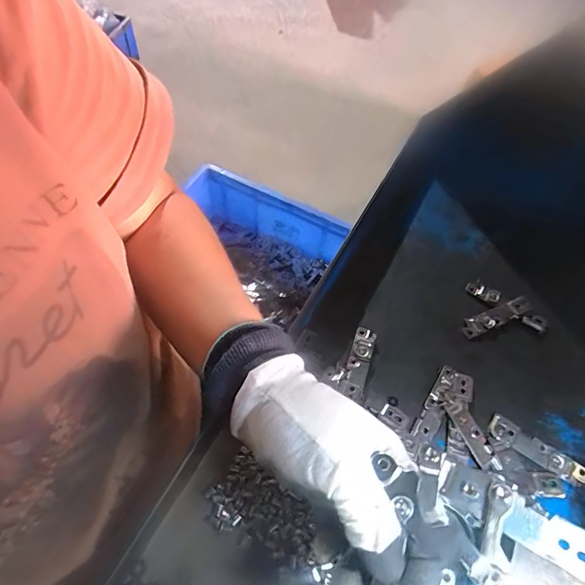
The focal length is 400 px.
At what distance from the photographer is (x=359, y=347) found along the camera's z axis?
391mm

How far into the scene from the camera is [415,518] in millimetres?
195

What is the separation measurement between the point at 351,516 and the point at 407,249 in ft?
1.121

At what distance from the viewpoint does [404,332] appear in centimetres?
40.8

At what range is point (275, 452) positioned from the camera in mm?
215

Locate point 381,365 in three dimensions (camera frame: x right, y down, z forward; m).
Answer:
(0.087, 0.071, 0.394)

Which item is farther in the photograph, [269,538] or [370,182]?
[370,182]

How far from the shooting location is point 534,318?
0.425m

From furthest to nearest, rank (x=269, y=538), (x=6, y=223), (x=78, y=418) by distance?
(x=269, y=538) → (x=78, y=418) → (x=6, y=223)

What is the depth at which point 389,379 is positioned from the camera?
0.386 meters

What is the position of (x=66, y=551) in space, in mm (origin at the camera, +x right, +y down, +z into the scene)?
(-138, 159, 247)

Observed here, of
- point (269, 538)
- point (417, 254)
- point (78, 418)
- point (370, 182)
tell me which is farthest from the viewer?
point (370, 182)

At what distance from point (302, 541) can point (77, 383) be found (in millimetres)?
175

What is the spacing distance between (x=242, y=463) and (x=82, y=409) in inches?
4.68

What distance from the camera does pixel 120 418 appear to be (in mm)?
260

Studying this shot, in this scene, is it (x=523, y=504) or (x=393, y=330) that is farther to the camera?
(x=393, y=330)

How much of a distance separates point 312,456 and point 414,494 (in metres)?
0.055

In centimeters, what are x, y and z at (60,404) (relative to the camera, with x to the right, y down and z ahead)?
(-12.2, 5.9, 21.1)

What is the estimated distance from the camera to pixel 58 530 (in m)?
0.235

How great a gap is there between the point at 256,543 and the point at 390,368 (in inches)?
7.68

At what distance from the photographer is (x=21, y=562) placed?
0.720ft

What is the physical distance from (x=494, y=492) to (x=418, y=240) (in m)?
0.334

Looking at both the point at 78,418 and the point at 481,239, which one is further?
the point at 481,239
